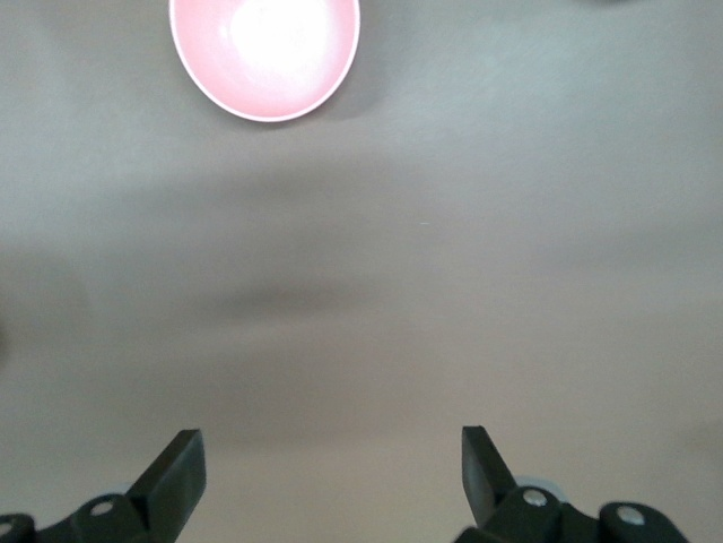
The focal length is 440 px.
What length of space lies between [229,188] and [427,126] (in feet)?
0.606

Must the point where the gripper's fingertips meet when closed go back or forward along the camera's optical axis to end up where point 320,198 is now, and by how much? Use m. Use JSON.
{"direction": "forward", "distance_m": 0.232}

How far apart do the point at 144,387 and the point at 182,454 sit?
39.0 cm

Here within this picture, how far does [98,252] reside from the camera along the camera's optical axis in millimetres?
423

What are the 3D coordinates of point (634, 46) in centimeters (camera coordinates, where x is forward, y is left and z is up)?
(34.8, -21.7, 18.2)

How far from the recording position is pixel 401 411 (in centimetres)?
46.2

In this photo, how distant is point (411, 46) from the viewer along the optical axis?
13.97 inches

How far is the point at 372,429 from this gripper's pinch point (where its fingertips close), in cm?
32.5

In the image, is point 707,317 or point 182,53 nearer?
point 182,53

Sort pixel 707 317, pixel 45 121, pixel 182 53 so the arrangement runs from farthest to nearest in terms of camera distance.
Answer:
pixel 707 317
pixel 45 121
pixel 182 53

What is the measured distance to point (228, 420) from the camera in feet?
1.563

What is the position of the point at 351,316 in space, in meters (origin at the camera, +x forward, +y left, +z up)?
(0.430, 0.012, -0.042)

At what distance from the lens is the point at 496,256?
404mm

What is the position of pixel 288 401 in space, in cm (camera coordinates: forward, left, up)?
(46.5, 8.1, -13.6)

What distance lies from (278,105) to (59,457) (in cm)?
47.6

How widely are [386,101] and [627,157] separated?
0.698 ft

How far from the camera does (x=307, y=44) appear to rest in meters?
0.352

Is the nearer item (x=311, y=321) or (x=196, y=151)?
(x=196, y=151)

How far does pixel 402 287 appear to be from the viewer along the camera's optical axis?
0.418 m

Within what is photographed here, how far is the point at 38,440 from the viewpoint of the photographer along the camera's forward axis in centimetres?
49.7

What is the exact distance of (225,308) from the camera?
17.13 inches

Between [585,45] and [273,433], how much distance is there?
0.472 meters

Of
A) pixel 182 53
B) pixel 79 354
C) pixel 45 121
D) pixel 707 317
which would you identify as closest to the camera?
pixel 182 53

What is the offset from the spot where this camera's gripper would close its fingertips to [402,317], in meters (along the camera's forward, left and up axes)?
(0.264, -0.048, 0.017)

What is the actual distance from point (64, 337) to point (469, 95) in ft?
1.526

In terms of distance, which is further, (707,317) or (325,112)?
(707,317)

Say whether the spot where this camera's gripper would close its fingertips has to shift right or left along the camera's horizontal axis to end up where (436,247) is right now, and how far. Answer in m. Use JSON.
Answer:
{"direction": "right", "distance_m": 0.077}
